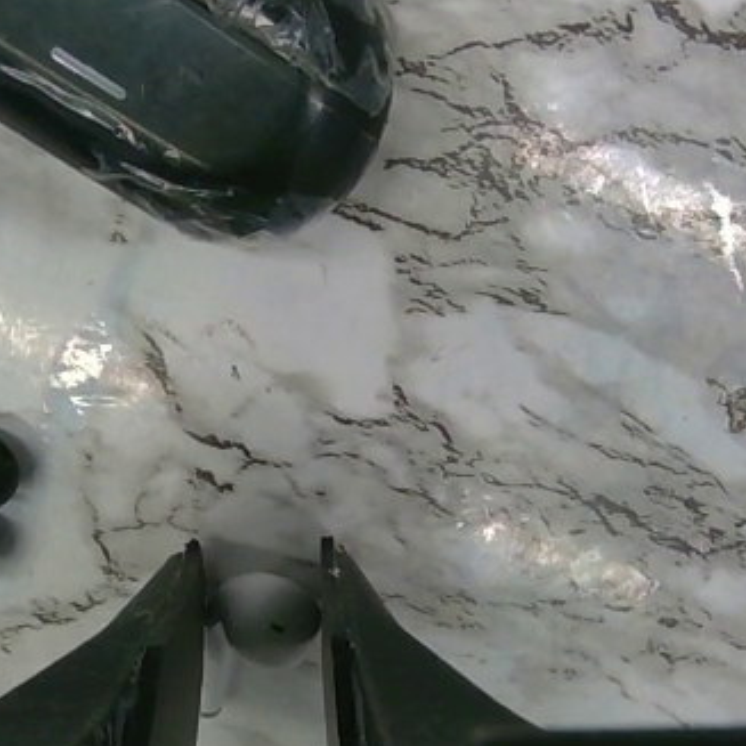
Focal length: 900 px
How long is a straight line from the fingertips to the black oval charging case seen at x=192, y=49 in inches? 3 inches
